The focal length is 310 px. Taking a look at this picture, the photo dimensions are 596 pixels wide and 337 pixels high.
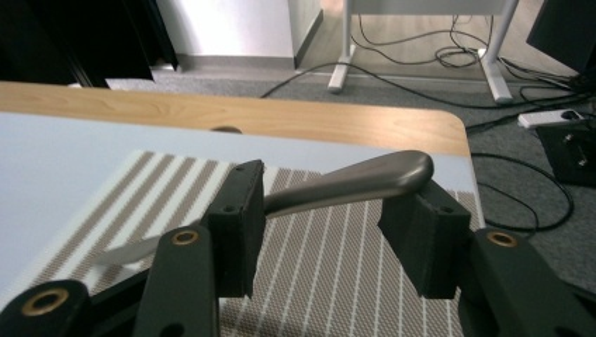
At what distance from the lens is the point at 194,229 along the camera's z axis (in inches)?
2.86

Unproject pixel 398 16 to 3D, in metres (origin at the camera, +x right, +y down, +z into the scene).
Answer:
(0.740, -1.115, 2.205)

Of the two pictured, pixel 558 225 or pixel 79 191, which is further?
pixel 558 225

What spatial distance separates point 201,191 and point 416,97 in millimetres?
1426

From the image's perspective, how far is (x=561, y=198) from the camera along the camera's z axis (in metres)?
0.99

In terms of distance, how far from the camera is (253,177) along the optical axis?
0.10 metres

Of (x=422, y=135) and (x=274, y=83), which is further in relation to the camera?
(x=274, y=83)

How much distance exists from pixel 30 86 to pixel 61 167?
0.30 m

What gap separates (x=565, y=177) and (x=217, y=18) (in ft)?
5.65

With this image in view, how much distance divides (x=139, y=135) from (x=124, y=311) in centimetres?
29.0

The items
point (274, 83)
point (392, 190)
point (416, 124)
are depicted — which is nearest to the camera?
point (392, 190)

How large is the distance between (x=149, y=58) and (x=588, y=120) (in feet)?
7.24

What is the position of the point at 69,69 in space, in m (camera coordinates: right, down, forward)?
(-1.066, -0.469, 1.420)

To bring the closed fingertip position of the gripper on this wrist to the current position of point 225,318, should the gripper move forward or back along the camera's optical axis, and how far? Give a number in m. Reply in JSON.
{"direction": "forward", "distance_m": 0.065}

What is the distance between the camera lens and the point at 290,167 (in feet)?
0.86

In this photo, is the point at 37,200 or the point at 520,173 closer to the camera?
the point at 37,200

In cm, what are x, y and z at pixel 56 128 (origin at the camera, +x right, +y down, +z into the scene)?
(-27.1, -4.6, 34.2)

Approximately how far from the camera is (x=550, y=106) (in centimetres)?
132.5

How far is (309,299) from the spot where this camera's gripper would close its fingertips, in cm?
9.7

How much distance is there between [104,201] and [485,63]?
180.9 cm

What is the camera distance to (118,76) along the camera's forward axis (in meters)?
1.43

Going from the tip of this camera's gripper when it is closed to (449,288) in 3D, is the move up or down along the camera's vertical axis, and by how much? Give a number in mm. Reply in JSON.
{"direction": "down", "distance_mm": 23}

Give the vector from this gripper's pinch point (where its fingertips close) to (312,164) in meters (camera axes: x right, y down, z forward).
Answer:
(0.005, -0.012, 0.150)

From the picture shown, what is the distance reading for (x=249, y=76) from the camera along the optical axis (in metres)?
1.76

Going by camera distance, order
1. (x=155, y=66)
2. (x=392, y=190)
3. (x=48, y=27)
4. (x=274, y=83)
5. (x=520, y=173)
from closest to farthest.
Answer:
(x=392, y=190), (x=520, y=173), (x=48, y=27), (x=274, y=83), (x=155, y=66)

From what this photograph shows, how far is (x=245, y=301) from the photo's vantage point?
0.18m

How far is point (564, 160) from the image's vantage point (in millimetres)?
1064
